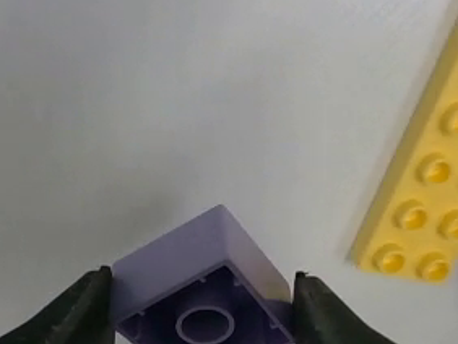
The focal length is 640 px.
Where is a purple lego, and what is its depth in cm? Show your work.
Pixel: (200, 301)
Edge pixels: (130, 341), (272, 264)
Size in the image = √((272 − 130)² + (341 − 264)²) = 162 px
Actual size ≈ 4.0 cm
Distance from the camera = focal length × actual size / size in the image = 640 × 4.0 / 162 = 15.8 cm
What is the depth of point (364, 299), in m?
0.219
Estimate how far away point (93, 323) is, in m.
0.122
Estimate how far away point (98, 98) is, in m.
0.169
